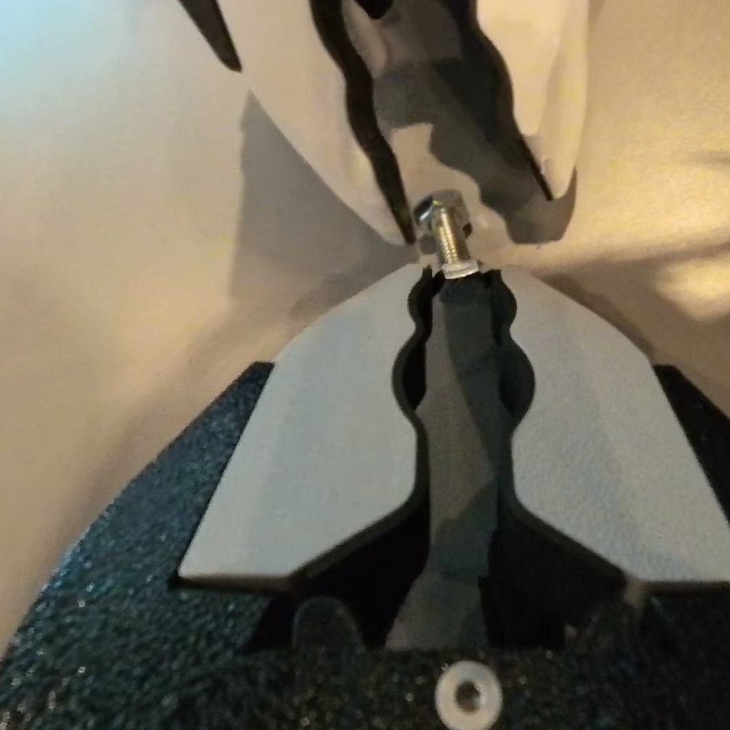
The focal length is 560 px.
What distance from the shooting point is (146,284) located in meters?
0.194

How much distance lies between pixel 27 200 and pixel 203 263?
3.40 inches

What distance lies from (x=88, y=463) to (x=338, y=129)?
0.126 meters

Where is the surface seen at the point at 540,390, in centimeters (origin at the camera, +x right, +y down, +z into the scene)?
(2.9, 0.4, 8.7)

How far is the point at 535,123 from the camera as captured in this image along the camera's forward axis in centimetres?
11.3

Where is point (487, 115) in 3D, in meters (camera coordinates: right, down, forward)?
(0.037, -0.075, 0.156)

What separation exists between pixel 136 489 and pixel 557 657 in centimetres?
5.6

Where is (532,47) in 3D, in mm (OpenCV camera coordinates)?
(35, -67, 106)

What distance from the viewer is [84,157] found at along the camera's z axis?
0.719ft

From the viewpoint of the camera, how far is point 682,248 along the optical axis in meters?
0.127

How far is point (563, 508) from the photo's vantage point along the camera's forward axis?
0.070 m

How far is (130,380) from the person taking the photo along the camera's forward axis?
0.616ft

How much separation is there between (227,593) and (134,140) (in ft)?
0.626

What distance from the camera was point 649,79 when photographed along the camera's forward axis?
0.138 meters

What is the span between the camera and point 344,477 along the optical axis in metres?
0.078

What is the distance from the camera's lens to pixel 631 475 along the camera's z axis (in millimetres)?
72
